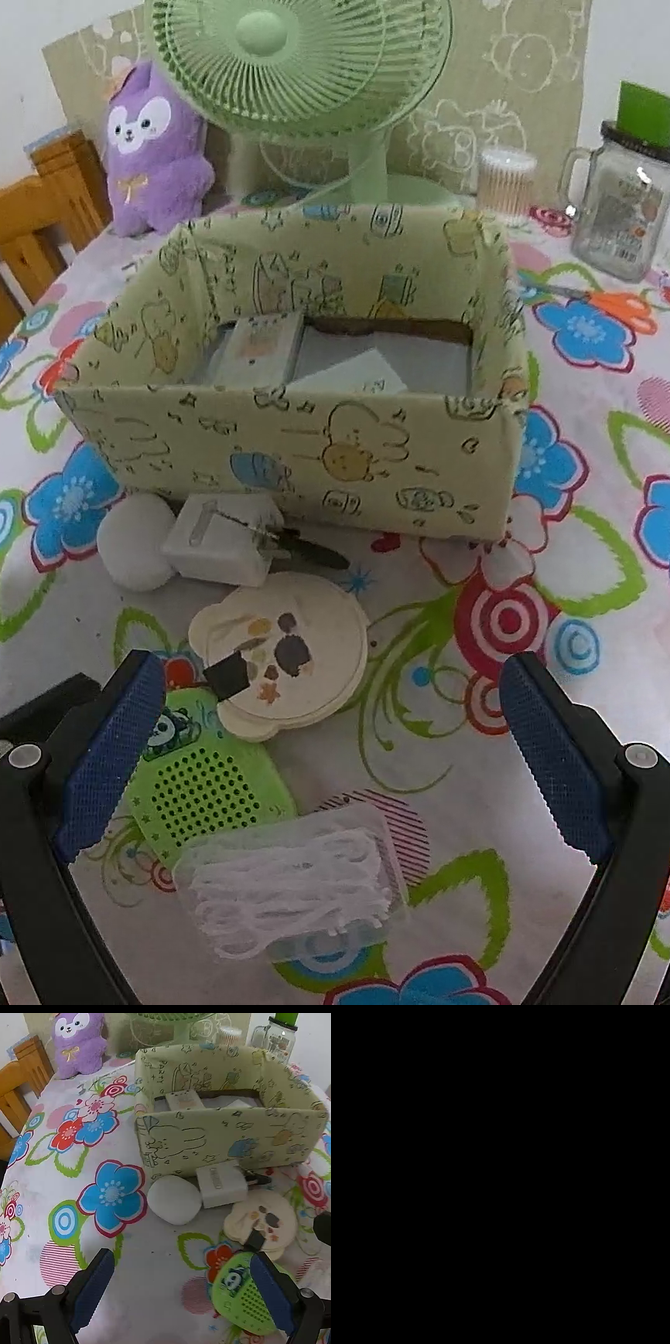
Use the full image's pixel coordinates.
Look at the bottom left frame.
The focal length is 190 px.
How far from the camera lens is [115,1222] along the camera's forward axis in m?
0.20

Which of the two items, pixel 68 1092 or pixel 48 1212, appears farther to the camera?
pixel 68 1092

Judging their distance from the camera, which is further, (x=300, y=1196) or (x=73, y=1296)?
(x=300, y=1196)

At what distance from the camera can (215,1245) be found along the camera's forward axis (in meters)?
0.18

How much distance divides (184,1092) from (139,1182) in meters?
0.15

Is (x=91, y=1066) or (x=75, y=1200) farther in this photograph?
(x=91, y=1066)

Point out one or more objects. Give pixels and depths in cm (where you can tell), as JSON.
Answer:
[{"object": "white round case", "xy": [175, 1199], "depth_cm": 18.8}, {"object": "green perforated case", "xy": [241, 1292], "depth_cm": 14.3}, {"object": "purple plush", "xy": [78, 1034]}, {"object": "cream round mirror", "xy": [264, 1223]}, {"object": "white charger", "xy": [221, 1185], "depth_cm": 17.8}, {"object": "pale green printed storage box", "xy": [228, 1137], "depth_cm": 15.7}]

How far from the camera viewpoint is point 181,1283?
0.526 feet

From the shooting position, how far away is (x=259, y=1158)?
0.628 feet

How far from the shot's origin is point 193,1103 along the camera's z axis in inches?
9.49

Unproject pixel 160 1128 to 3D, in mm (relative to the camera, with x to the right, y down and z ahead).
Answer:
(-4, -39, 143)

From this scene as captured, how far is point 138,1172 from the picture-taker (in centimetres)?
22.6

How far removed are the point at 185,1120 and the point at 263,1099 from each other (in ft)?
0.65

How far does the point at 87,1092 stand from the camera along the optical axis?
0.33 m

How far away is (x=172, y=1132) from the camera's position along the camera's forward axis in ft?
0.48

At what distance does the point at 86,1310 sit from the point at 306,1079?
0.61m

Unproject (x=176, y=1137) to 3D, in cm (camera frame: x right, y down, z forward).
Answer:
(0.8, -3.3, 15.3)

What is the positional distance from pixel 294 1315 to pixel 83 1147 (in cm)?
28.5
